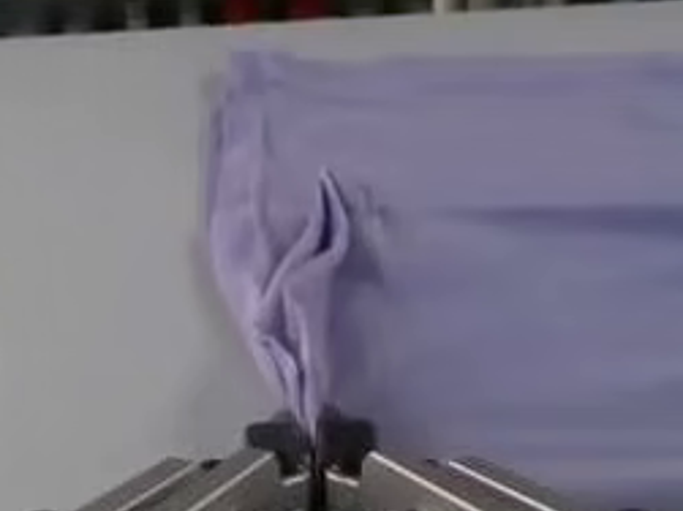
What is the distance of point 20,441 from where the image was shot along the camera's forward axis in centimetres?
23.2

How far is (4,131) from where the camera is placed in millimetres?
376

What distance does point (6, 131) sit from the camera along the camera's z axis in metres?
0.376

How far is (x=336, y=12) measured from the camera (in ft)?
3.627

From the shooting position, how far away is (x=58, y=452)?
0.230 meters

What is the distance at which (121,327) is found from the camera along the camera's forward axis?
273mm

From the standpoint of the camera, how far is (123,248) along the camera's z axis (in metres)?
0.308

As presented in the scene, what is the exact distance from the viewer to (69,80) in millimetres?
416

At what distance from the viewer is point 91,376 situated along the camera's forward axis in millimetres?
255
